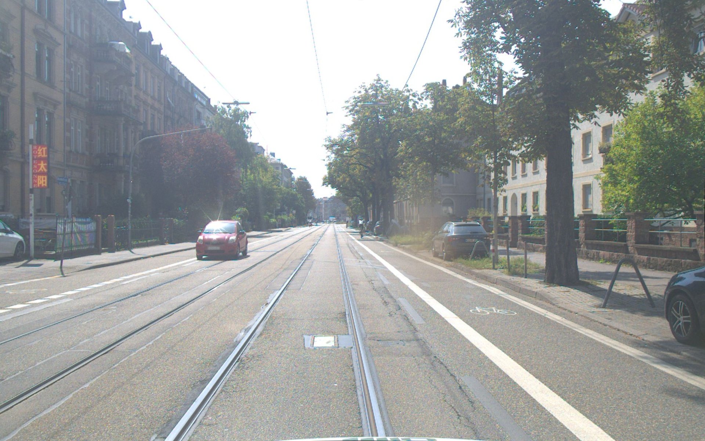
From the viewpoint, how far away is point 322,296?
12.1m

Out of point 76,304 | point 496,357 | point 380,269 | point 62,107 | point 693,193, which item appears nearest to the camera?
point 496,357

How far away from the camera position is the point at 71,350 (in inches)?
273

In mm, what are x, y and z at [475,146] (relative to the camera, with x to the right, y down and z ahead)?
(4042, -2326, 20462)

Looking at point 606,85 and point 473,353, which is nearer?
point 473,353

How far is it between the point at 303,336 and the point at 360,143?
151 ft

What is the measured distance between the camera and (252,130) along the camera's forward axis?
67.8 metres

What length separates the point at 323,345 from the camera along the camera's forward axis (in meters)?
7.24

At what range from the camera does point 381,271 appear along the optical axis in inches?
715

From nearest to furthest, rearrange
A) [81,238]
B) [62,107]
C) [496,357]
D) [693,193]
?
[496,357] → [693,193] → [81,238] → [62,107]

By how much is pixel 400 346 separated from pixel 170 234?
1346 inches

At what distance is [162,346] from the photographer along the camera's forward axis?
7112mm

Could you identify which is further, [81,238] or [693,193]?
[81,238]

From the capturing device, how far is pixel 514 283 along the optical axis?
1376 cm

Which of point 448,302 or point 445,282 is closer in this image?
point 448,302

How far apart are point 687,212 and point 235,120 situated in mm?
52061

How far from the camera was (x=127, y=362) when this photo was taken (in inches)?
250

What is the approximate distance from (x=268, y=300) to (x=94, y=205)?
3413 cm

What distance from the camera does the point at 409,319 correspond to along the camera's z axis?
925 cm

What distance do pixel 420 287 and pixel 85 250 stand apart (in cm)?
1765

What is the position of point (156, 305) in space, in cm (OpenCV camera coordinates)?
(-363, 152, 1066)

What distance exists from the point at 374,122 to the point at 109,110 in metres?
22.3

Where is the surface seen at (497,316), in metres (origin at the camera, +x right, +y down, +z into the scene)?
(2.28, 1.55, 9.72)
